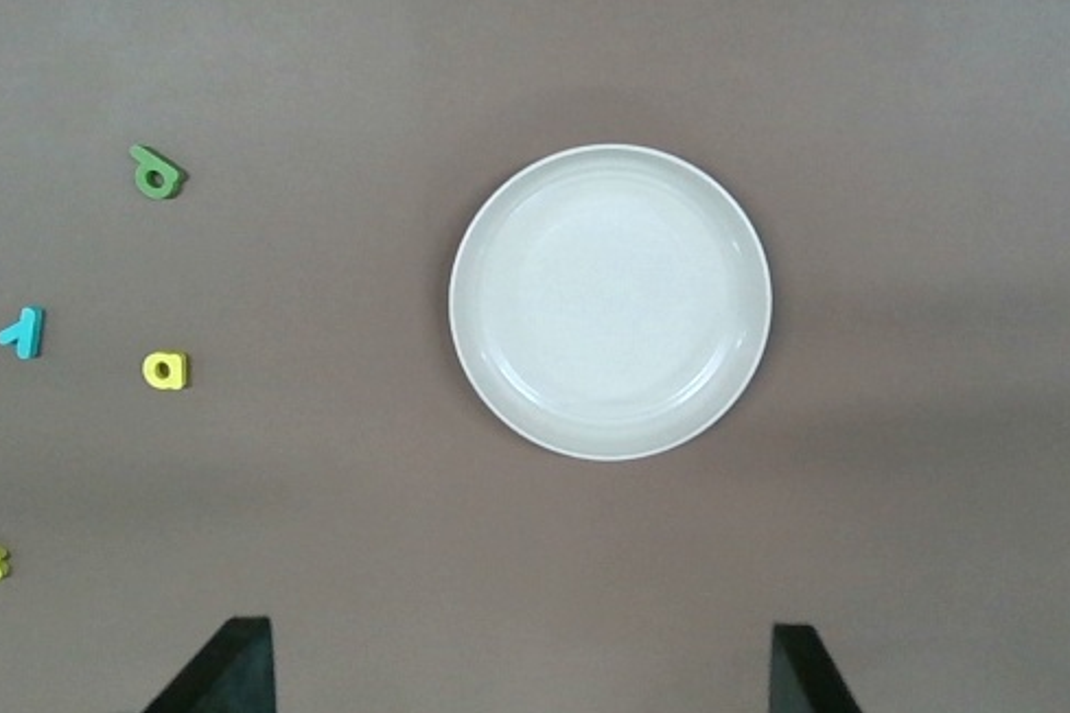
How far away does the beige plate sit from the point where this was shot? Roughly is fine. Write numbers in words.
Fifty-four centimetres
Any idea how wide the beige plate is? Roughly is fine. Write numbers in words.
Twenty centimetres
